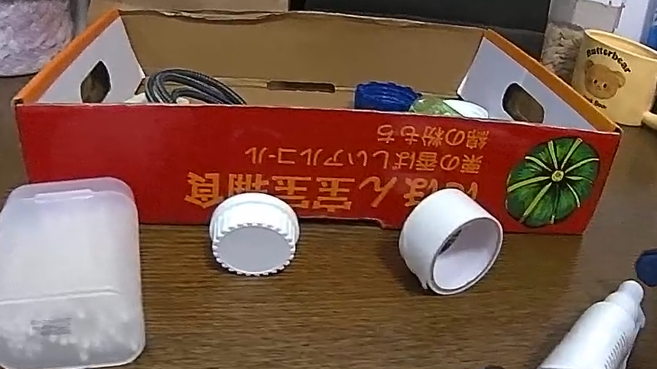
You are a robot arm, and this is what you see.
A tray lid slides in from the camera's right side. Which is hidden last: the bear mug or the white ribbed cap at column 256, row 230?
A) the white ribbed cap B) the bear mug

A

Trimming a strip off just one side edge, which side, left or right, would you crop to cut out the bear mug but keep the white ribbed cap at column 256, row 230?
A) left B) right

B

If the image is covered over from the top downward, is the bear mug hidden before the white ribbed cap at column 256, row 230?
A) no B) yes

B

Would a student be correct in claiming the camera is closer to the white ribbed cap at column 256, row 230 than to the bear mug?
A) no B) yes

B

